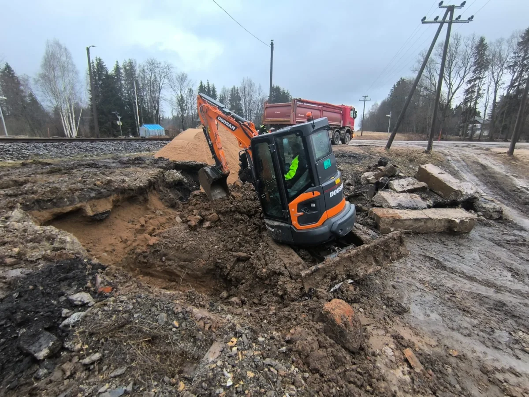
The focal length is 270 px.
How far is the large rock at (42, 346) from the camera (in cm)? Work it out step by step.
Edge pixels: (18, 344), (61, 344)
Real size ≈ 36.4 cm
Size in the image = 61 - 18 = 43 px
Depth = focal length × real size / size in the image = 270 × 36.4 / 43 = 228.6 cm
